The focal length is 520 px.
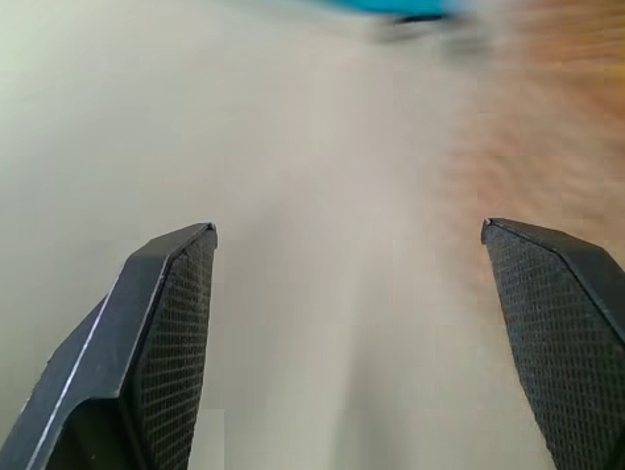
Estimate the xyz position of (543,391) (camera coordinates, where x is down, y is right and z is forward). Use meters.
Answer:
(0.023, 0.034, 0.078)

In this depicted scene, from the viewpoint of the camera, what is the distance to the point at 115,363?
2.38 inches

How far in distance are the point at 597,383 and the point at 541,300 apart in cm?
1.6

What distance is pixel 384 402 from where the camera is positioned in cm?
16.7

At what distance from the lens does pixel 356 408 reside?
16.4cm

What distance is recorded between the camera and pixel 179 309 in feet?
0.246

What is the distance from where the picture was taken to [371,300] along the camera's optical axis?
194mm

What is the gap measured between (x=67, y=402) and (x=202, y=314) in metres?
0.034

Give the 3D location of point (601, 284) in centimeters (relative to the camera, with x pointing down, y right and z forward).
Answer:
(0.7, 3.8, 7.0)

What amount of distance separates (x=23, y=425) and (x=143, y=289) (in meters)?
0.021

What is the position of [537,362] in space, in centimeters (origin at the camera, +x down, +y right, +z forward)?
(1.9, 3.4, 8.0)

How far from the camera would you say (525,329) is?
0.279ft

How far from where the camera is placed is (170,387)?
0.229 feet

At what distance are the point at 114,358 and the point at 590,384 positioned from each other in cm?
5.9

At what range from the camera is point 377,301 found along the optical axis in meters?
0.194

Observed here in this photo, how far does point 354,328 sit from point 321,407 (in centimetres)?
3.2

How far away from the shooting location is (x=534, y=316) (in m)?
0.082
